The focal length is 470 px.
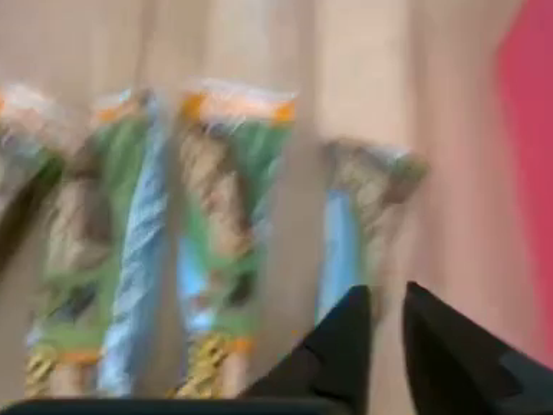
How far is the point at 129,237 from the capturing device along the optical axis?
15.4cm

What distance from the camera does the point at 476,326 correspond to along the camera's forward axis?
77 millimetres

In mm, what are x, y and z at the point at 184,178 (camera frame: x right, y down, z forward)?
(-29, -9, 157)

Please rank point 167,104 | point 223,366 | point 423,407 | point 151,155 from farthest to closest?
point 167,104, point 151,155, point 223,366, point 423,407

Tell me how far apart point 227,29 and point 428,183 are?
4.04 inches

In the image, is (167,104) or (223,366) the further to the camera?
(167,104)

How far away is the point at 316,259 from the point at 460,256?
5.6cm

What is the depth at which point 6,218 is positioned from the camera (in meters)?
0.162

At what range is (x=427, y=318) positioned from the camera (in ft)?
0.270

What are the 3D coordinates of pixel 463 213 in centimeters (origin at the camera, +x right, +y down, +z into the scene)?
(7.4, 0.2, 17.8)

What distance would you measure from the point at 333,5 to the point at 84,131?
11.3cm

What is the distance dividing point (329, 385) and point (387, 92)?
15.4 centimetres

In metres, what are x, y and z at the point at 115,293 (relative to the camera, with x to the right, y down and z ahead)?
(-0.048, 0.026, 0.149)

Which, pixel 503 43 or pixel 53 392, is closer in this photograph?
pixel 53 392

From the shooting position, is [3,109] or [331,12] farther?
[331,12]

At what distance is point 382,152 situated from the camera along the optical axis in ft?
0.549

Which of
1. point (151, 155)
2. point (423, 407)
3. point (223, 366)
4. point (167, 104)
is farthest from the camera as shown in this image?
point (167, 104)

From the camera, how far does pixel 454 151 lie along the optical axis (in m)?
0.185

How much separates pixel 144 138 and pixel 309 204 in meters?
0.062

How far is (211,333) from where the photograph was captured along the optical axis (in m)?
0.140

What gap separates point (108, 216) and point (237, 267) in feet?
0.147

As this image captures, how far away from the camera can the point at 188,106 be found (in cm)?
16.7

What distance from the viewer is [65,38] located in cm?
19.2
